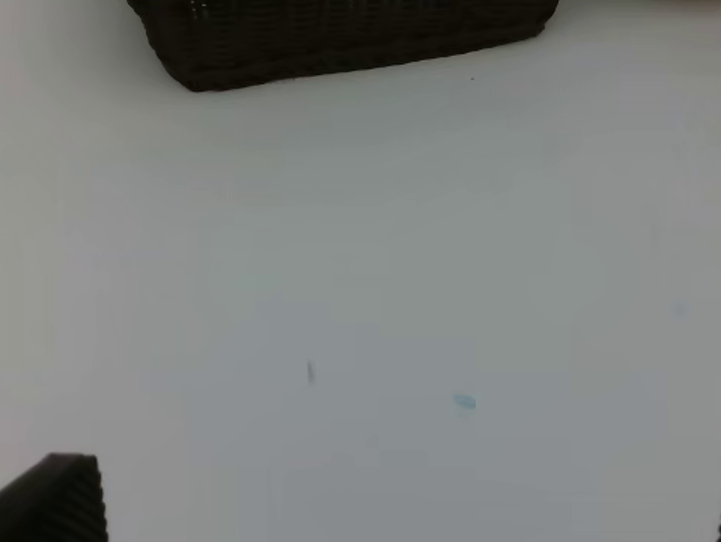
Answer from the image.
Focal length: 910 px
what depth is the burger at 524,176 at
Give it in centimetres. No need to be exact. Not visible
